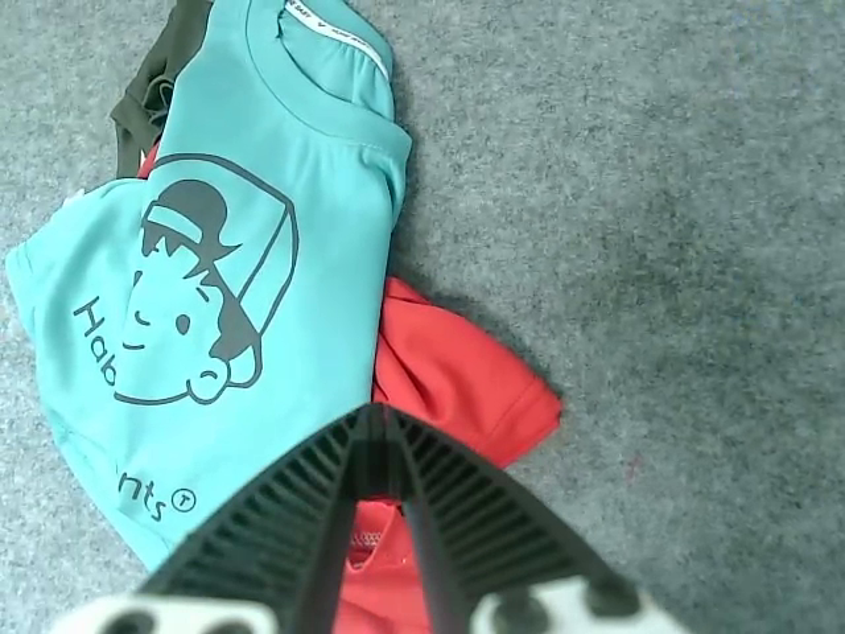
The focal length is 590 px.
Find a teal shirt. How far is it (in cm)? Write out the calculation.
Pixel: (198, 300)
Edges: (71, 469), (389, 83)
Apparent size = sqrt((389 - 71)^2 + (469 - 83)^2) = 500 px
Physical size ≈ 27.2 cm
Distance = focal length * physical size / apparent size = 590 * 27.2 / 500 = 32.1 cm
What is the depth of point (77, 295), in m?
0.321
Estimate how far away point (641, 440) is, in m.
0.277
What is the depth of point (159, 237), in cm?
31.0
